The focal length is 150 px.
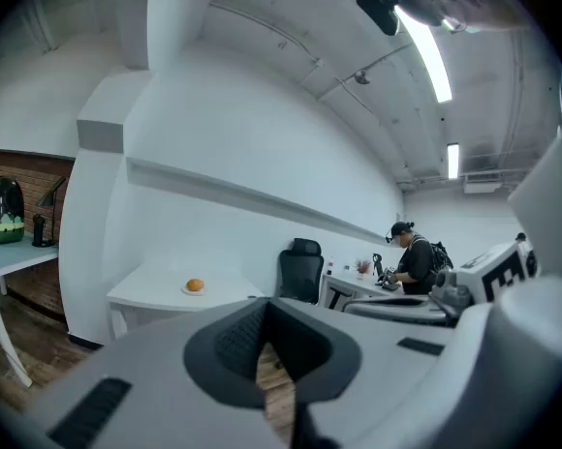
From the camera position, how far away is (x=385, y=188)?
2801 millimetres

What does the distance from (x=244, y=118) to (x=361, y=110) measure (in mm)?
1830

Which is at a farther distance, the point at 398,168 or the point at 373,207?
the point at 398,168

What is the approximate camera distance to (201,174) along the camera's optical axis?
3.030ft

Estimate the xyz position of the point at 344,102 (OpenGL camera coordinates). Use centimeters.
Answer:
(93.1, 174.3, -165.8)

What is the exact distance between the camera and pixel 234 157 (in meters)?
1.045

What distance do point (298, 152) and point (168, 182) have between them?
1.230 m

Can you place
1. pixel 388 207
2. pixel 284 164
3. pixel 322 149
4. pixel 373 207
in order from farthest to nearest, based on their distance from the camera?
1. pixel 388 207
2. pixel 373 207
3. pixel 322 149
4. pixel 284 164

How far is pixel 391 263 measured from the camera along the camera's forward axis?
359.2 centimetres

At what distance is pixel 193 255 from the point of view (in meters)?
1.011

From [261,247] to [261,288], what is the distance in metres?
0.415

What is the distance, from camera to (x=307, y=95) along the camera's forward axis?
1549 mm

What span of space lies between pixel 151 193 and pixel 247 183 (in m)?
0.742

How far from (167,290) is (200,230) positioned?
1.847 ft

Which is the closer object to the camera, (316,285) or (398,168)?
(316,285)

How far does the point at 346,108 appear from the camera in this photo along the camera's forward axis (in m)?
1.768

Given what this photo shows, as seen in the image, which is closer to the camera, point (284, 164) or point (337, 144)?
point (284, 164)

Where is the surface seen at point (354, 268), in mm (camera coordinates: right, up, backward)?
(1227, -730, -2270)

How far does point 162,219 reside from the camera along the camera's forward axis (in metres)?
0.884

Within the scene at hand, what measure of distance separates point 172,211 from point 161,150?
44.9cm

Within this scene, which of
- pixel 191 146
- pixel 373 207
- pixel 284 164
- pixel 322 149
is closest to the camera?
pixel 191 146

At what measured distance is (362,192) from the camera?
2154 mm

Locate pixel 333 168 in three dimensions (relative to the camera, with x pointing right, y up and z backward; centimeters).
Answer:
(66.7, 69.8, -173.3)
